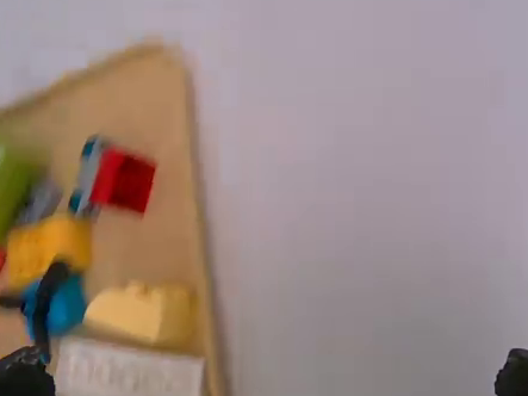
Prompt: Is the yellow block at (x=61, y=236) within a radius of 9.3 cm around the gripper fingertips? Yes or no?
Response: No

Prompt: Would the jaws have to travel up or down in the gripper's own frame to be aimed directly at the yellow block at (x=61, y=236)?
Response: Down

